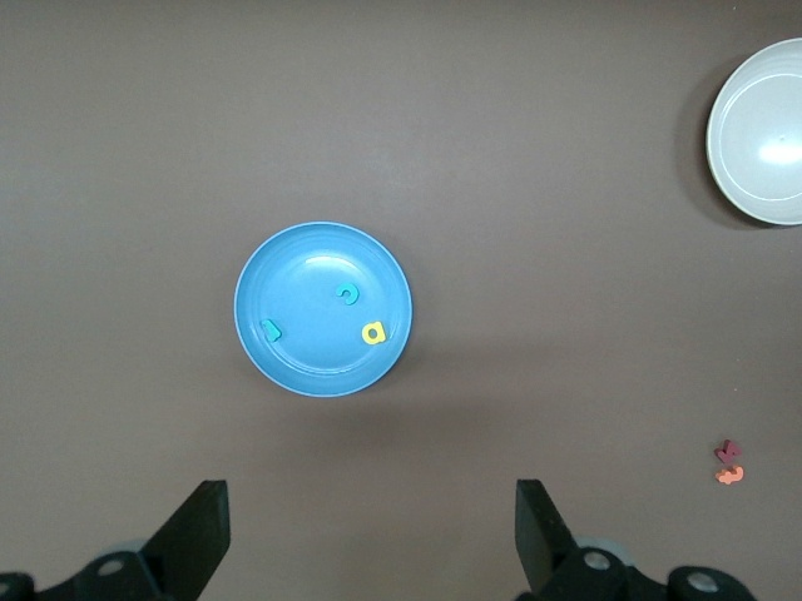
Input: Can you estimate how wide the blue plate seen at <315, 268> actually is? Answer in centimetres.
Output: 20.1 centimetres
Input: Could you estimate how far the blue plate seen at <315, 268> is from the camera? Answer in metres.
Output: 0.556 metres
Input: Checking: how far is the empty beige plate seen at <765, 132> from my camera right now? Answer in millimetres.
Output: 543 millimetres
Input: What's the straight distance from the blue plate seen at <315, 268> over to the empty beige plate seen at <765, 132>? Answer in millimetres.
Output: 532 millimetres
